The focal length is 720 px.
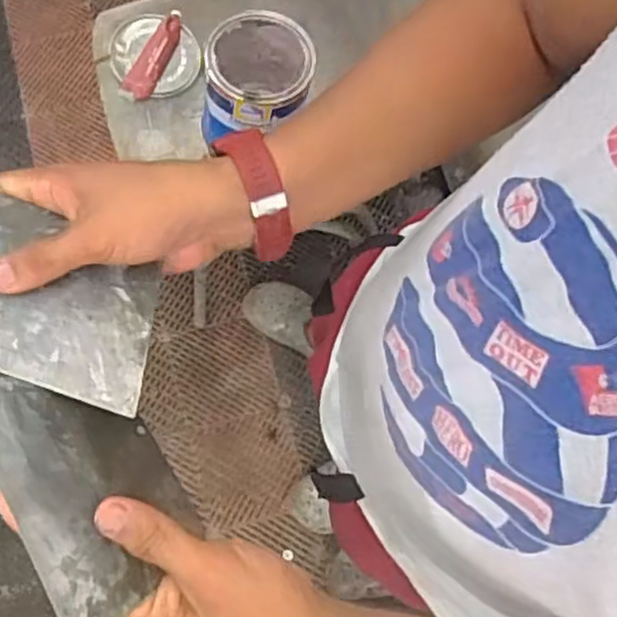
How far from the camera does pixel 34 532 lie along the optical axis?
13.23 inches

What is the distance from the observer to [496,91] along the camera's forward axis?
16.88 inches

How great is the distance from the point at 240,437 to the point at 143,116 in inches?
26.33

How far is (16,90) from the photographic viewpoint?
1.621 m

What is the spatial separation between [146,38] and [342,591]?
1.045 meters

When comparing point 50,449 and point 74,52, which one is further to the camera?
point 74,52

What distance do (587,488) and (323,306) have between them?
470mm

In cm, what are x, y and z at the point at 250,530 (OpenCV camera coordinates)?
(-11.4, 42.6, 142.7)

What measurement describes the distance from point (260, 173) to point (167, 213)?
0.185 ft

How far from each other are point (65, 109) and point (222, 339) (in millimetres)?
659

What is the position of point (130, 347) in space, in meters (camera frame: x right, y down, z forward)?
(-0.101, 0.022, 0.405)

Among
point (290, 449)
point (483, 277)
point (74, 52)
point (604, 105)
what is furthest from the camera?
point (74, 52)

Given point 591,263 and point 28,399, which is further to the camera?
point 28,399

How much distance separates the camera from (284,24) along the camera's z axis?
107.0 cm

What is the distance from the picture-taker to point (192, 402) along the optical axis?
1.483 meters

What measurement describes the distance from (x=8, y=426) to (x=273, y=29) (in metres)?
0.874

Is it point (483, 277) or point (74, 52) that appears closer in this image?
point (483, 277)

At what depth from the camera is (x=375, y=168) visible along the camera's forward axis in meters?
0.436

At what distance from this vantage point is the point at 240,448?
57.78 inches

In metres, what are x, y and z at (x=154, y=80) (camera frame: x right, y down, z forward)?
(-0.259, -0.386, 1.179)

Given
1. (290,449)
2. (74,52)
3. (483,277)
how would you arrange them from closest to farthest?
(483,277) → (290,449) → (74,52)

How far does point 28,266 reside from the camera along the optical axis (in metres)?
0.392

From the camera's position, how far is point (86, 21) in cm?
168.9
